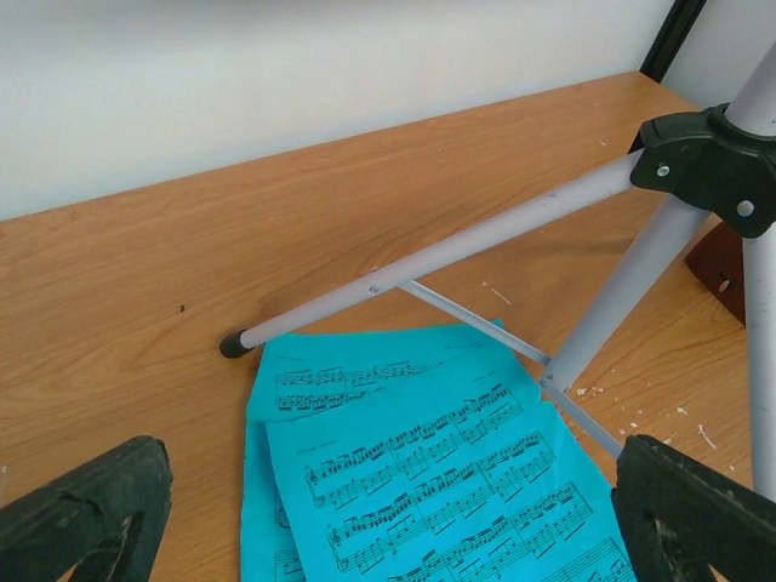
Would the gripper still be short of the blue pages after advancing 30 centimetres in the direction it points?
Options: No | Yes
No
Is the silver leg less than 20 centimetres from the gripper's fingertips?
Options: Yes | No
Yes
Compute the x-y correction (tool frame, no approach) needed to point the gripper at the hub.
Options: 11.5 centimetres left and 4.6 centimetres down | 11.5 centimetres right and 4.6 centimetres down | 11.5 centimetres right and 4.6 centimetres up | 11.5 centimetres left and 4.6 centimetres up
11.5 centimetres right and 4.6 centimetres up
